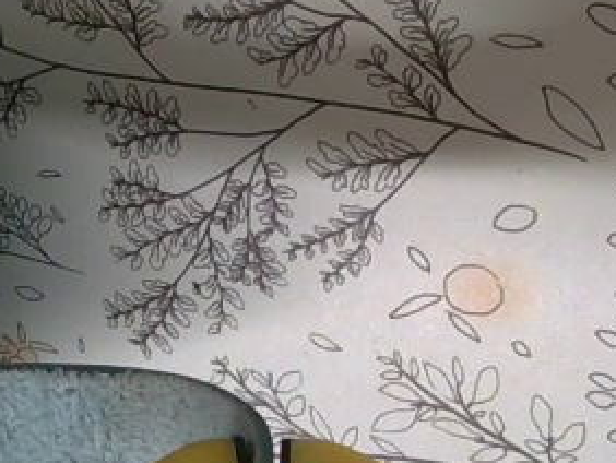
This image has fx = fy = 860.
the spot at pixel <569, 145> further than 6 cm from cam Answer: yes
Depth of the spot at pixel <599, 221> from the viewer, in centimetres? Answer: approximately 12.4 cm
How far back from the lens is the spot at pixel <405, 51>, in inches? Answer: approximately 4.9 in
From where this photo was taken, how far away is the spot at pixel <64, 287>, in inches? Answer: approximately 6.4 in
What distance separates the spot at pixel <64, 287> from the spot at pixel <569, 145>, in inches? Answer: approximately 3.8 in
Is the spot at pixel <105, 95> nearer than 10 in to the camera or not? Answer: yes
